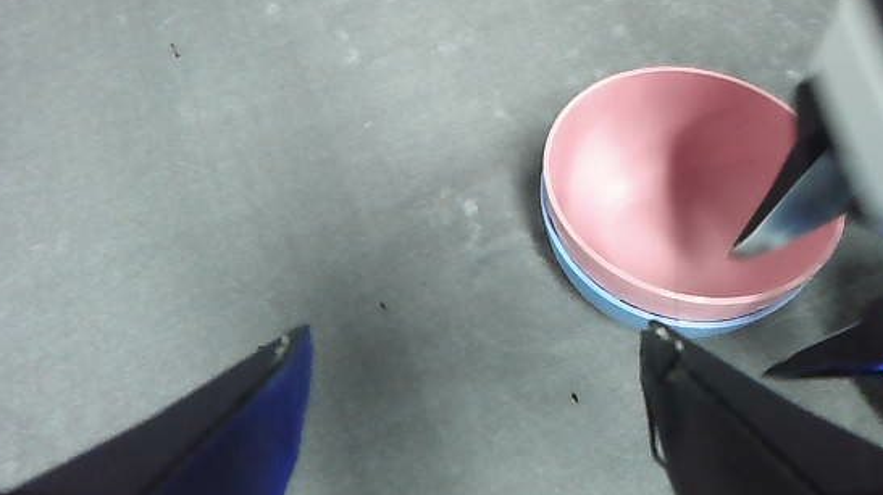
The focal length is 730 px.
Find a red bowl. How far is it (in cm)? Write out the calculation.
Pixel: (664, 157)
Edges: (628, 73), (743, 315)
Apparent size = √((743 - 628)² + (315 - 73)²) = 268 px
Real size ≈ 15.3 cm
Distance = focal length · real size / apparent size = 730 · 15.3 / 268 = 41.7 cm
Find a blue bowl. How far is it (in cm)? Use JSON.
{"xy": [567, 262], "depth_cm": 39.7}
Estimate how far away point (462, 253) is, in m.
0.455
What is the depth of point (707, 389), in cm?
10.2
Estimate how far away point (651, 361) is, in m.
0.124
